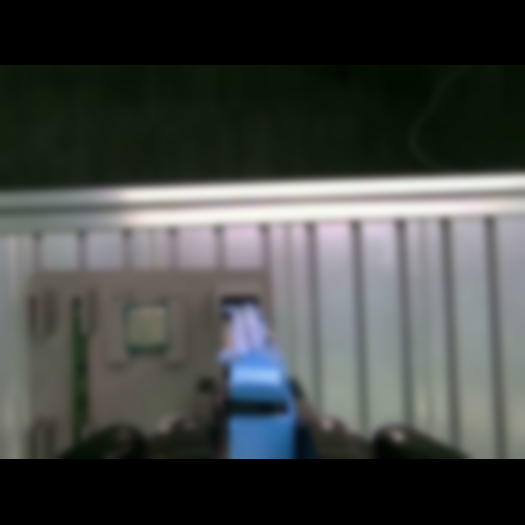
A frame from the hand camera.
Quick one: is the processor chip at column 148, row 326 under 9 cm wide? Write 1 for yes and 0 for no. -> 1
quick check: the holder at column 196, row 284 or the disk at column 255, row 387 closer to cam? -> The disk is closer.
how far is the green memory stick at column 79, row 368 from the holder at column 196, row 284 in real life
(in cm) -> I'd say 11.5 cm.
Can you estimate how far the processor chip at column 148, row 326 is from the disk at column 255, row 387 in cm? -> Looks like 20.1 cm.
